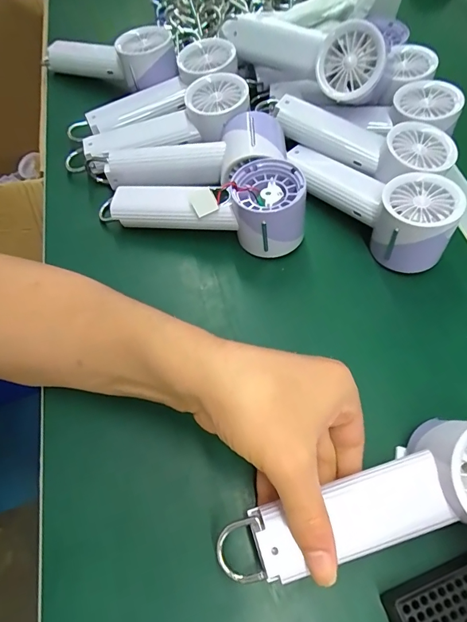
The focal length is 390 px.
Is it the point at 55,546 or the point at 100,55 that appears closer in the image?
the point at 55,546

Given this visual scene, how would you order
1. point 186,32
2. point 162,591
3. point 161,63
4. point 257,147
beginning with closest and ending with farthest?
point 162,591, point 257,147, point 161,63, point 186,32

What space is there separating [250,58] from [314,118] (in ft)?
0.382

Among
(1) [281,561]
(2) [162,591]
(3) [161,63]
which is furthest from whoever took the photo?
(3) [161,63]

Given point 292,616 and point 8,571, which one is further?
point 8,571

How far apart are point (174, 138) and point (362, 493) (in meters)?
0.346

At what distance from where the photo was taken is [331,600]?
23.8cm

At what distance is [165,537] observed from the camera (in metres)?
0.257

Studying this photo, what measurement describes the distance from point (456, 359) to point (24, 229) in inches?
17.75

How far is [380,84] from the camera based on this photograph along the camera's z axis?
386mm

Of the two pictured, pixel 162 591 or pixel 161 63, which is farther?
pixel 161 63

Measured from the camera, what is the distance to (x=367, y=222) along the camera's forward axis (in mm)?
348

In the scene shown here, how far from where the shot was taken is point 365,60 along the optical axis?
1.157 ft

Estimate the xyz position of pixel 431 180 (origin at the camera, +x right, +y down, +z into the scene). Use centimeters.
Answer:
(16.5, -10.9, 32.2)

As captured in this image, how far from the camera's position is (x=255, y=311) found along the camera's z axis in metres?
0.340

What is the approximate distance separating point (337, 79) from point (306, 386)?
0.309m

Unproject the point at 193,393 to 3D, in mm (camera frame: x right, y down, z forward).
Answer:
(-22, 44, 207)

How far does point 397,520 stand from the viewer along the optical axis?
8.65 inches

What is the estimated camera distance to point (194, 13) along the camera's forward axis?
0.459m

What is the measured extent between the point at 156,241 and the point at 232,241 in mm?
76

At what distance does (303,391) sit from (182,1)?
0.529m

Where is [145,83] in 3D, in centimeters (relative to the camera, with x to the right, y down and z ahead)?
(-9.5, -24.7, 41.8)

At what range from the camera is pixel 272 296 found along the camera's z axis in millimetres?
345
